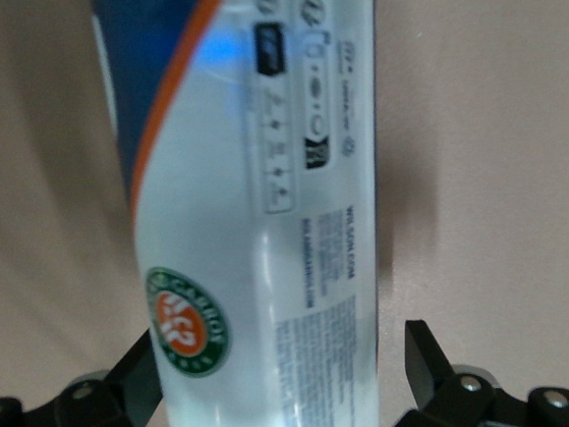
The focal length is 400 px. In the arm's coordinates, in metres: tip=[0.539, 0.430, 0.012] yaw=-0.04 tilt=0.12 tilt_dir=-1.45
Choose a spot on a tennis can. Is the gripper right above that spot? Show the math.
Tennis can: pixel (254, 204)
Going straight down, the gripper lands at: (292, 320)
Error right in the picture ≈ -0.004 m
Error up in the picture ≈ 0.074 m
Picture right, in the arm's axes = (cos(yaw), sin(yaw)) = (cos(-0.04), sin(-0.04)) = (0.999, -0.040)
Picture up, in the arm's axes = (-sin(yaw), cos(yaw)) = (0.040, 0.999)
Move = error right × picture right + error up × picture up = -0.004 × (0.999, -0.040) + 0.074 × (0.040, 0.999) = (-0.001, 0.074) m
Target = tip + move = (0.539, 0.430) + (-0.001, 0.074) = (0.538, 0.504) m
Length of the move = √((-0.001)² + 0.074²) = 0.074 m
Lined up (within 0.02 m)? 0.074 ≥ 0.02, so no
